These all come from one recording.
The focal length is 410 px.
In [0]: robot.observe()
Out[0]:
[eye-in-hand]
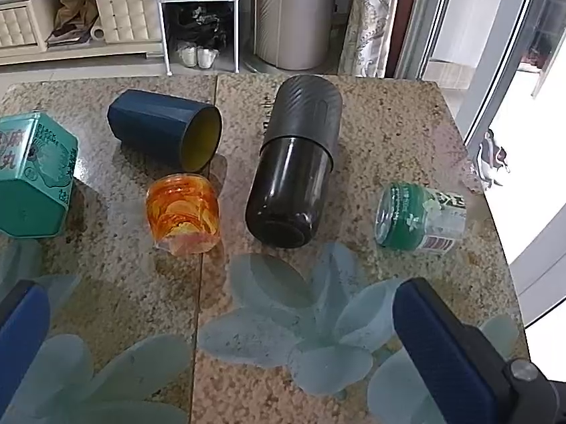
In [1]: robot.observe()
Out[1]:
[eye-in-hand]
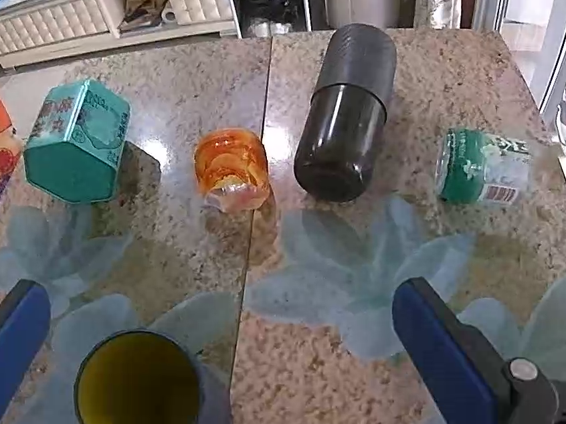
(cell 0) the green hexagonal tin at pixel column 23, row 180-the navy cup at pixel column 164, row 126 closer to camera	The green hexagonal tin.
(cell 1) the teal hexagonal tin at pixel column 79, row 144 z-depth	362 mm.
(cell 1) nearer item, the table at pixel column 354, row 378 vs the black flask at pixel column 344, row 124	The table.
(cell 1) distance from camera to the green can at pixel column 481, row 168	285 mm.
